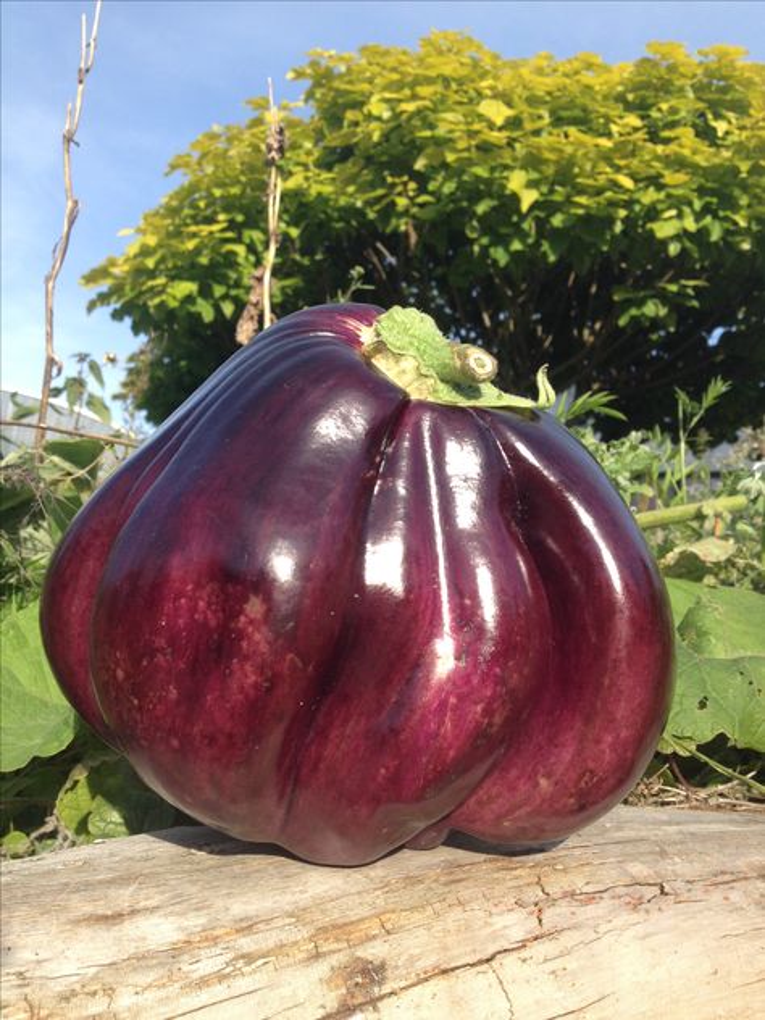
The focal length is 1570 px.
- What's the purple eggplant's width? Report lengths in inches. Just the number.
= 6.2
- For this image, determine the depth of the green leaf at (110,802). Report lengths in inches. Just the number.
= 20.2
